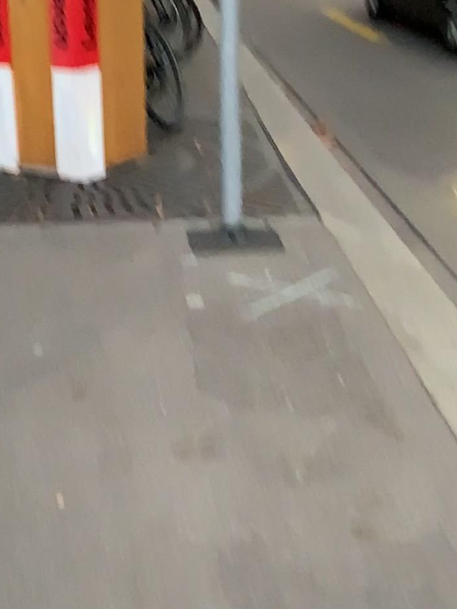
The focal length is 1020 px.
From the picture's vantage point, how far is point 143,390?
8.61ft

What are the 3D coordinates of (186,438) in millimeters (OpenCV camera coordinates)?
(-99, 310, 2396)

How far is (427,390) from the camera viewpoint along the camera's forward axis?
8.69 ft

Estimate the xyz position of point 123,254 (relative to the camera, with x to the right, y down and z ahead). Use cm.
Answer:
(-37, -18, 364)

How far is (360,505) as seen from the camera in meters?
2.15

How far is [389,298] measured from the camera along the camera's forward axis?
3302 mm

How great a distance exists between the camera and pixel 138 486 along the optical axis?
2199 millimetres

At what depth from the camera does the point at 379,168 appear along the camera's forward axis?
4.92 metres

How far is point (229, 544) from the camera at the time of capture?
6.60 feet

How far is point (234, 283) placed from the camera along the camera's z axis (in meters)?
3.37

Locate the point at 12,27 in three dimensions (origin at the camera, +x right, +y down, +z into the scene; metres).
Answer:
(-0.96, -1.24, 4.47)

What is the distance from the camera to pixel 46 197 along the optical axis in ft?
14.4
